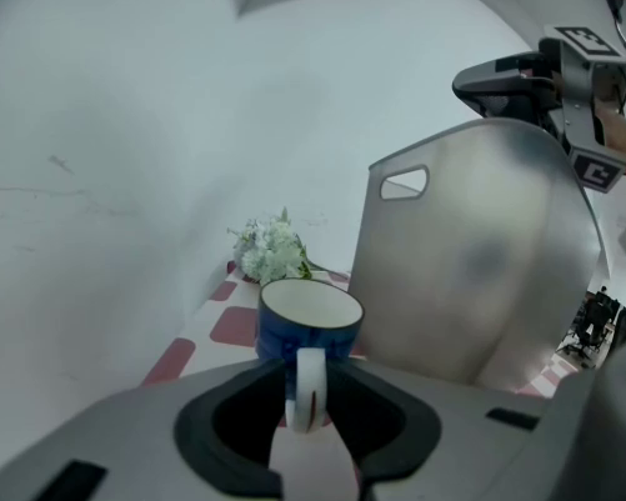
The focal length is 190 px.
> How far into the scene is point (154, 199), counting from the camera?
Close to 0.375 m.
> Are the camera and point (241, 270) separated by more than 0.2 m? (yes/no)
Yes
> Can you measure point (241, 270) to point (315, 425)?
My estimate is 0.378 m.
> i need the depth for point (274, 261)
It's 0.326 m away.
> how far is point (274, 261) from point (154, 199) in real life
Somewhere around 0.359 m.
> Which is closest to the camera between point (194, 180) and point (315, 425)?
It's point (315, 425).
